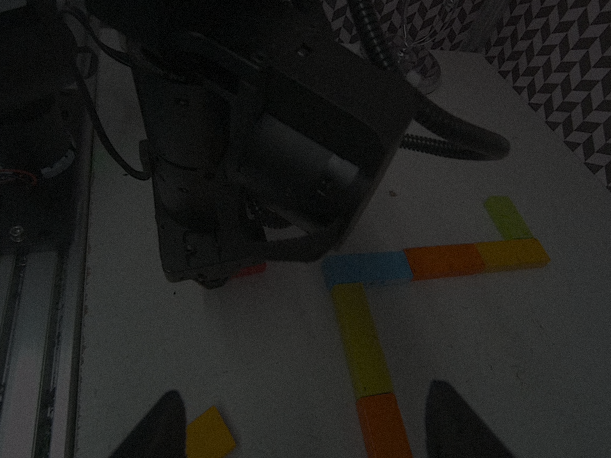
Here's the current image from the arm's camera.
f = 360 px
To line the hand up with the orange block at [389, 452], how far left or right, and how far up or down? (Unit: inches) Right: 2.9 inches; down: 6.9 inches.
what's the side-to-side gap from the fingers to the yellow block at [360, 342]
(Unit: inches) Right: 2.5 inches.
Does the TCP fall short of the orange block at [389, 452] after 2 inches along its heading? Yep.
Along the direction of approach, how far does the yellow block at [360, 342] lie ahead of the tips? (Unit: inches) 6.2 inches.
